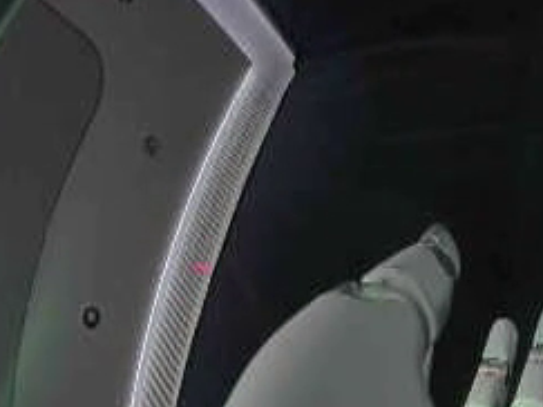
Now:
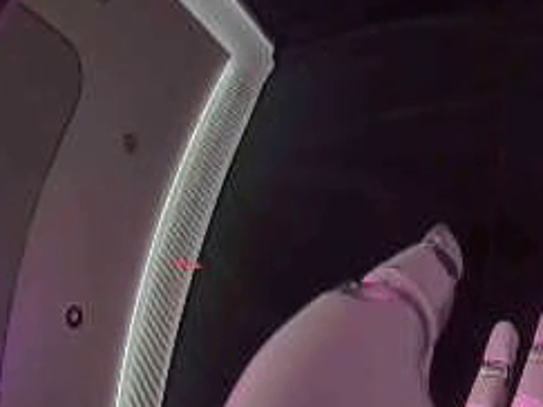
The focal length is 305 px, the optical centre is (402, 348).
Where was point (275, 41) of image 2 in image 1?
[296, 51]
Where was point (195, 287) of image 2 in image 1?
[212, 292]
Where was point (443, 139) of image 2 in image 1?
[466, 163]
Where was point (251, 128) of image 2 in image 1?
[271, 137]
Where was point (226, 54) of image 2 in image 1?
[247, 61]
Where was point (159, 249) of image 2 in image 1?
[177, 253]
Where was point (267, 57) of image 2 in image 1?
[287, 66]
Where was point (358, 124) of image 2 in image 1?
[380, 141]
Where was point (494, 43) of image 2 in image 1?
[517, 67]
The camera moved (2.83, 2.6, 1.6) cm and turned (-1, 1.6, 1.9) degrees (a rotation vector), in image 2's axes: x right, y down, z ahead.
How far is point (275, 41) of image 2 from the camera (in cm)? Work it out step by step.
Same point in image 1: (296, 51)
Lens distortion: too large to triangulate
Depth ~ 129.6 cm
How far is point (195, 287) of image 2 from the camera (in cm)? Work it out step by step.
Same point in image 1: (212, 292)
Lens distortion: too large to triangulate
Depth ~ 118.8 cm
